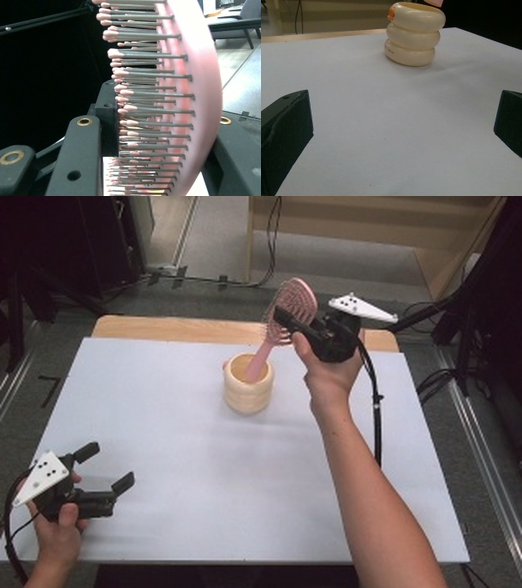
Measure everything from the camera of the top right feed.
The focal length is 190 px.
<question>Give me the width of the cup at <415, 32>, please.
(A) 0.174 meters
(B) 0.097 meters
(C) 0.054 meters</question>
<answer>B</answer>
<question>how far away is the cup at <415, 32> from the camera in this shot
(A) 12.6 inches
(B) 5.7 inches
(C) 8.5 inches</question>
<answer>A</answer>
